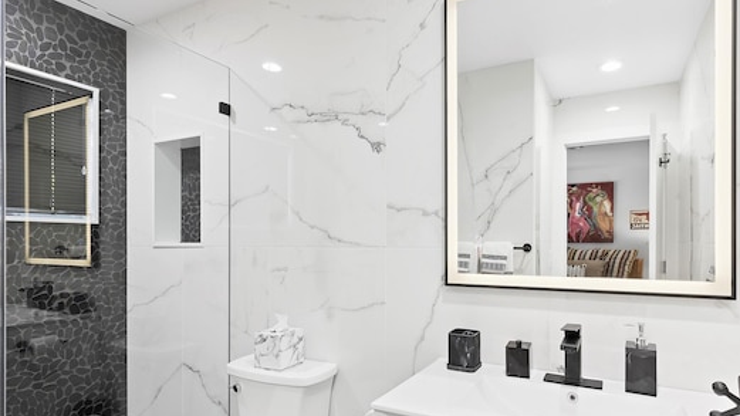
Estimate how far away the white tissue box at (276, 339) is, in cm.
173.8
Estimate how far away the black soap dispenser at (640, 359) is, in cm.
118.1
